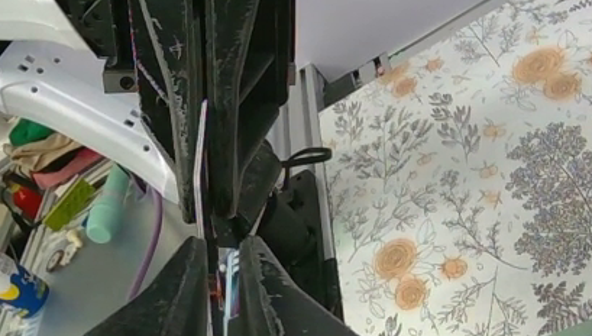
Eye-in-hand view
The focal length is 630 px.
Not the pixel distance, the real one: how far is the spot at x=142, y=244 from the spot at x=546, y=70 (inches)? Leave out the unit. 20
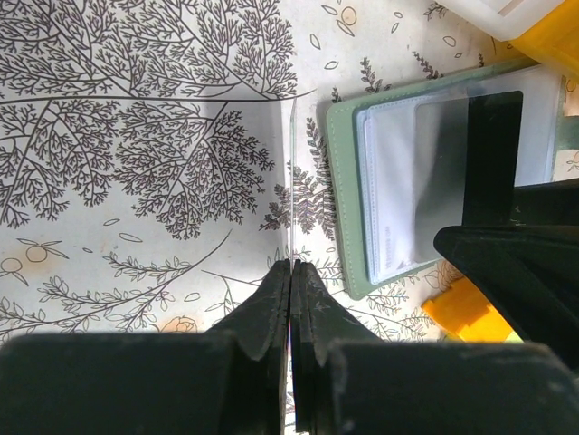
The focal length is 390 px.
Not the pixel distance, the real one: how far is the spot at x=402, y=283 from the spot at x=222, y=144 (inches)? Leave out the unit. 5
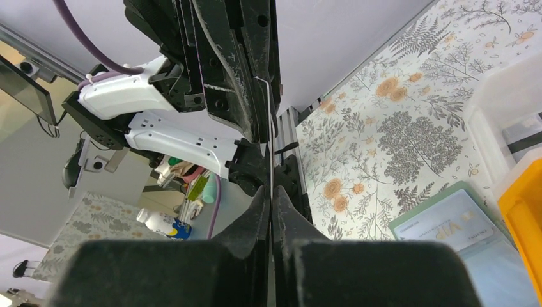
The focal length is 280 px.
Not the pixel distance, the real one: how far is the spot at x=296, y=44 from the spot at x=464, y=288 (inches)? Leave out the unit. 28
